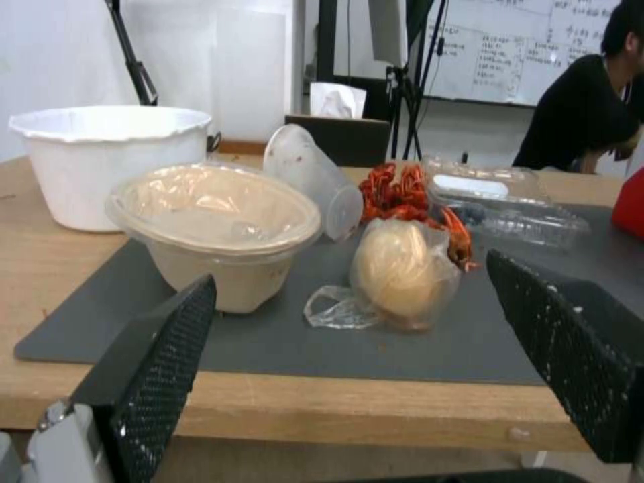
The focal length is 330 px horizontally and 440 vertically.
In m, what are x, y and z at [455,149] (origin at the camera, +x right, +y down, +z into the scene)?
(1.149, -0.608, 2.766)

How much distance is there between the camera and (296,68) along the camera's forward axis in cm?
85.7

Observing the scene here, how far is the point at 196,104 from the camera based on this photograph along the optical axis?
0.771 metres

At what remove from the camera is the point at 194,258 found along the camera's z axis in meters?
0.227

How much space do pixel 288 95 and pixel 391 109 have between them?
5.744 ft

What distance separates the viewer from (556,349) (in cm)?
8.4

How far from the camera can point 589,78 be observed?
1489 mm

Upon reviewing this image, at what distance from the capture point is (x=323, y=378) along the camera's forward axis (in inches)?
9.00

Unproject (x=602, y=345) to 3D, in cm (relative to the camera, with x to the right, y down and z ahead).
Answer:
(6.1, 1.6, 7.0)

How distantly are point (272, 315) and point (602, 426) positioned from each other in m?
0.234

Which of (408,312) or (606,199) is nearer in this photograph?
(408,312)

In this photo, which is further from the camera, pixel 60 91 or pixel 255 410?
pixel 60 91

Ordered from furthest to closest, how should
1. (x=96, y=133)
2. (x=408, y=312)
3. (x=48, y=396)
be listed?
(x=96, y=133) → (x=408, y=312) → (x=48, y=396)

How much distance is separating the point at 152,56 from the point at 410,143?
6.976 ft

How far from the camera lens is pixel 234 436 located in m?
0.207

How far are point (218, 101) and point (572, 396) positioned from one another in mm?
778

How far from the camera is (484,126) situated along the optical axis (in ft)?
8.857

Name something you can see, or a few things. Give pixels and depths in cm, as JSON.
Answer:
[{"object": "lump bag", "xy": [403, 272], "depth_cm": 26.8}]
